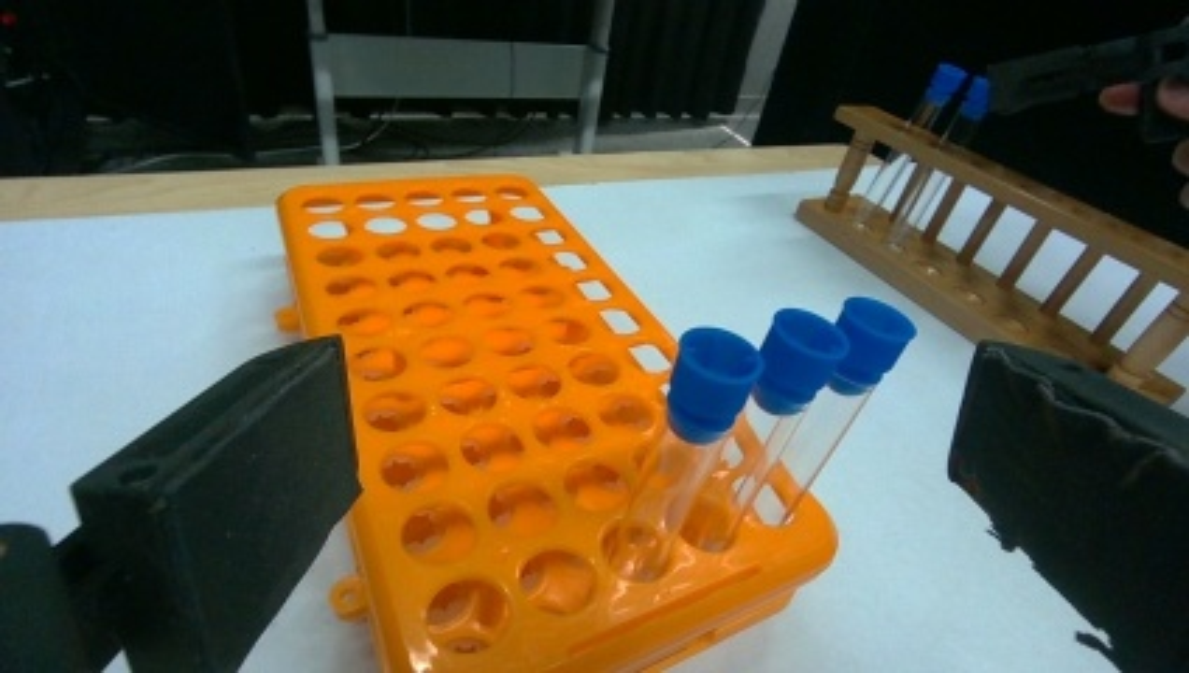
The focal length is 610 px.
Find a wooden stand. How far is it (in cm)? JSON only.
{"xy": [971, 298], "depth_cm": 37.9}
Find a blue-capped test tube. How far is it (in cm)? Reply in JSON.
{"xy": [719, 365], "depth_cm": 11.9}
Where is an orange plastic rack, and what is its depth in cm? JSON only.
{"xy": [508, 349], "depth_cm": 22.2}
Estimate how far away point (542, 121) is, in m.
2.324
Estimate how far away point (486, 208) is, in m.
0.293
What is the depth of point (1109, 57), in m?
0.292
